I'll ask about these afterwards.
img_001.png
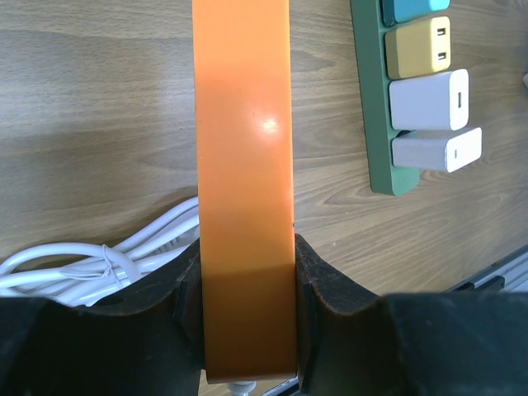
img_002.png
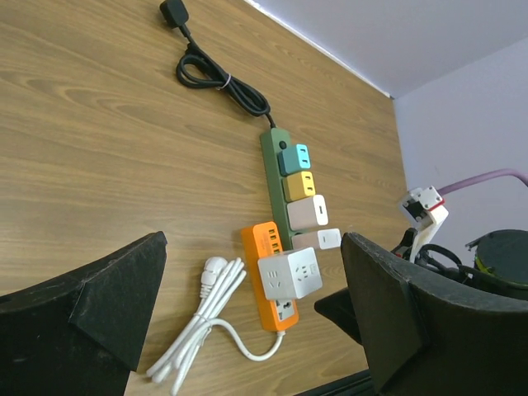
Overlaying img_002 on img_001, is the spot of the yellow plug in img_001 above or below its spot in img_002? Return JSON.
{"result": "above"}
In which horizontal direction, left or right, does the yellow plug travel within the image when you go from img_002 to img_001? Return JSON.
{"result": "right"}
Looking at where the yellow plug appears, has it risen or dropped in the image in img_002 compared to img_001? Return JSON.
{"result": "dropped"}
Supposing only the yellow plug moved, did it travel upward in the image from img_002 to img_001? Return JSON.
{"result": "yes"}
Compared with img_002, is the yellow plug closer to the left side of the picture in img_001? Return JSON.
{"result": "no"}
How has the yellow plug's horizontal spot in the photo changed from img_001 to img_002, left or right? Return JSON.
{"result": "left"}
